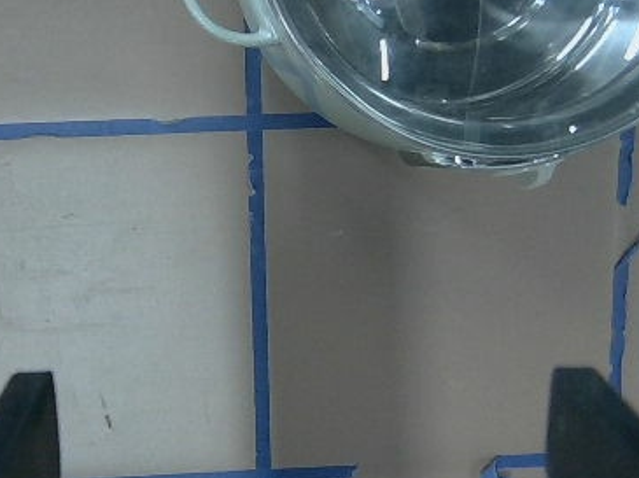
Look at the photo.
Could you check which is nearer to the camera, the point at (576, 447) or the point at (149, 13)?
the point at (576, 447)
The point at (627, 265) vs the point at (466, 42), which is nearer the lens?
the point at (466, 42)
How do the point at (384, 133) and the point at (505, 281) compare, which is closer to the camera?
the point at (384, 133)
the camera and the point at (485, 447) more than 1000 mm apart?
no
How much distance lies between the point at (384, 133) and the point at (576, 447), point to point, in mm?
approximately 272 mm
